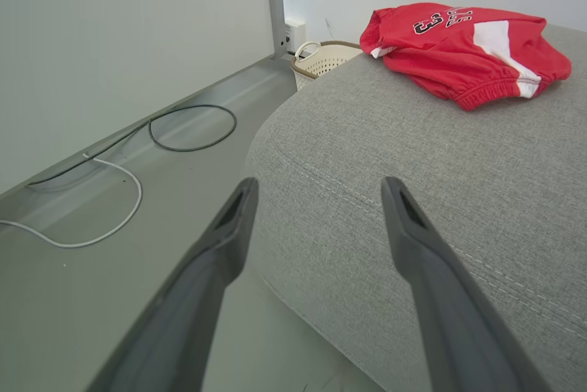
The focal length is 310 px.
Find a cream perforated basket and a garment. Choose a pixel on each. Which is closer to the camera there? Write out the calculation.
Cream perforated basket: pixel (333, 53), depth ≈ 86.0 cm
Garment: pixel (475, 55), depth ≈ 26.8 cm
Comparison: 26.8 < 86.0
Answer: garment
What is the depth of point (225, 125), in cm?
82.2
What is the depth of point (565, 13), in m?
0.535
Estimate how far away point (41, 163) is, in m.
0.583
